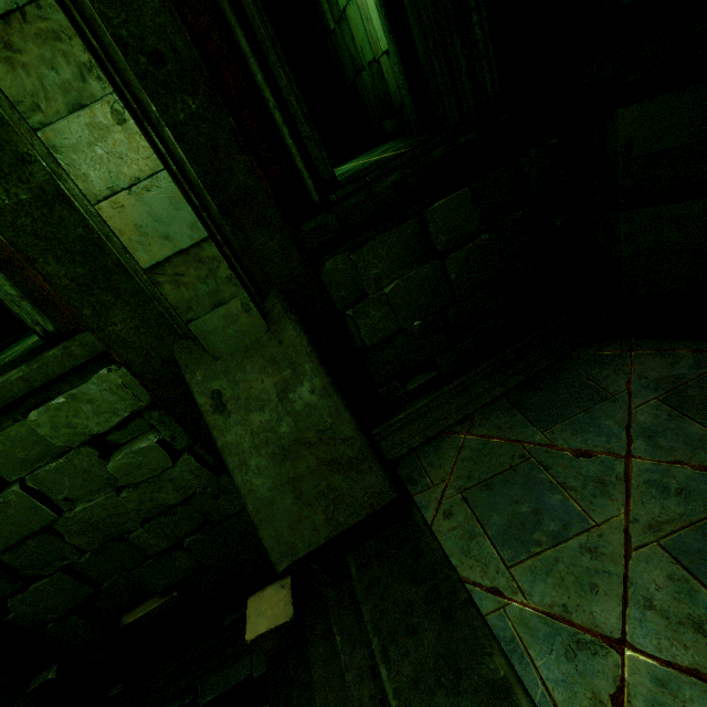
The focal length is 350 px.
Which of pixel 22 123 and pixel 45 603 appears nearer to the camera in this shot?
pixel 22 123

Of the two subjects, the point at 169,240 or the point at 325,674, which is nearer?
the point at 169,240

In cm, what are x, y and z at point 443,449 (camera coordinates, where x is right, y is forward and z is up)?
(84, 329, -89)

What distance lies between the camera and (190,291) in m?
2.38

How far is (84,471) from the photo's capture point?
2.93 m

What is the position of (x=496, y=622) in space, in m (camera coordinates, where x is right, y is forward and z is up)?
(0.86, 2.12, -1.61)

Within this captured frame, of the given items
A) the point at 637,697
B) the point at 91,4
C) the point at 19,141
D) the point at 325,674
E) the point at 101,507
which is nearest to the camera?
the point at 637,697

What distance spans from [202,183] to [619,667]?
3594mm

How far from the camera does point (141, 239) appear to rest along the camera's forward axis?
7.16 feet

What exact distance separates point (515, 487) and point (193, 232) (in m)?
2.92

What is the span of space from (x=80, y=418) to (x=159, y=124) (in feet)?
7.19

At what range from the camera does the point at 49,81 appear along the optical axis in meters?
1.80

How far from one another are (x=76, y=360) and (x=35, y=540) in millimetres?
1742

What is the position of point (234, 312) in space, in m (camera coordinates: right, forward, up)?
(-0.85, 2.52, 0.30)

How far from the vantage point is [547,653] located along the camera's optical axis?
1.92 meters

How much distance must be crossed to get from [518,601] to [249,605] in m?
2.41

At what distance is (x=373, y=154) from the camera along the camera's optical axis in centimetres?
450

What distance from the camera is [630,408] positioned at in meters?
2.83

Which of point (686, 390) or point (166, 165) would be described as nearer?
point (166, 165)

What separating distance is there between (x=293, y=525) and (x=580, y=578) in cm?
178

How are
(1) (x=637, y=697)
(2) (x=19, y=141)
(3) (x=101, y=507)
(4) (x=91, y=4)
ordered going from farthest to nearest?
1. (3) (x=101, y=507)
2. (2) (x=19, y=141)
3. (4) (x=91, y=4)
4. (1) (x=637, y=697)

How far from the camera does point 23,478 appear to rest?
2842 mm

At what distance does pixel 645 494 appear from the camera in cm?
231
